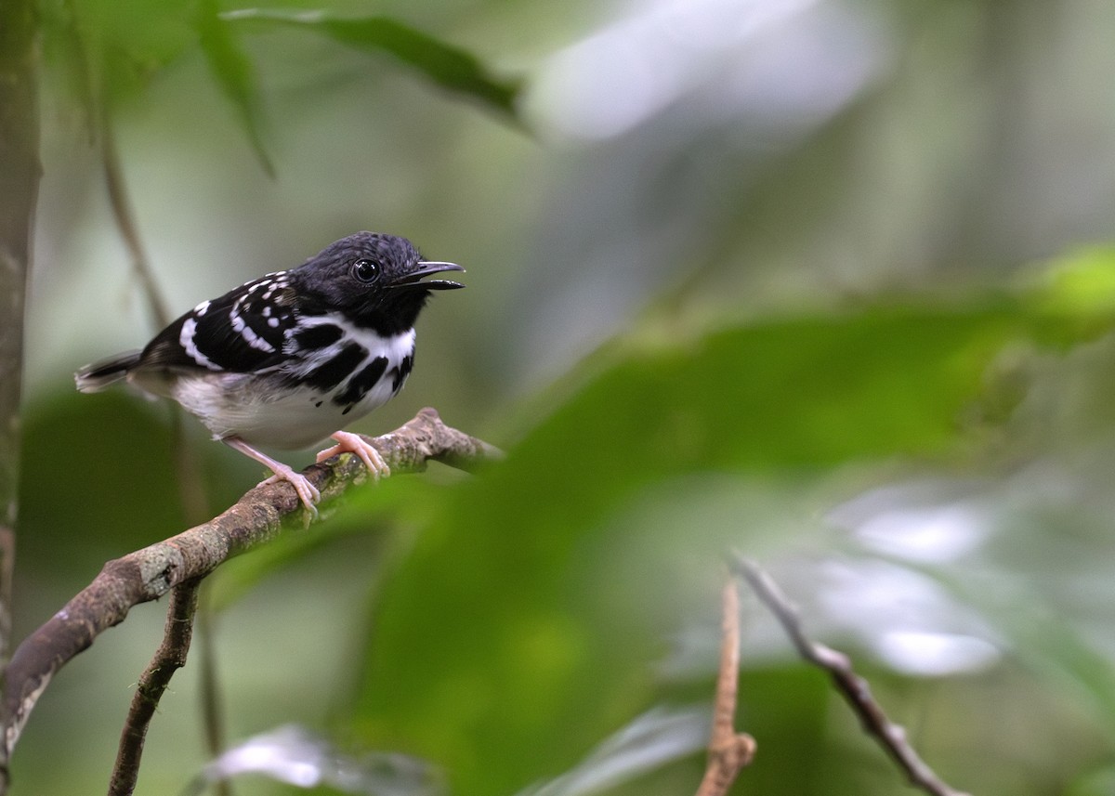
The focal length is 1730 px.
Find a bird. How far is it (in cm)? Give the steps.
Position in the image: (292, 352)
Edge pixels: (78, 389), (463, 285)
Size in the image = √((463 - 78)² + (389 - 285)²) = 399 px
Real size ≈ 9.2 cm
Depth = focal length × real size / size in the image = 1730 × 9.2 / 399 = 39.9 cm
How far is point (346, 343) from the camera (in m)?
0.40
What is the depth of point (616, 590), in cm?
28.8
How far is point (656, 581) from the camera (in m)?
0.29
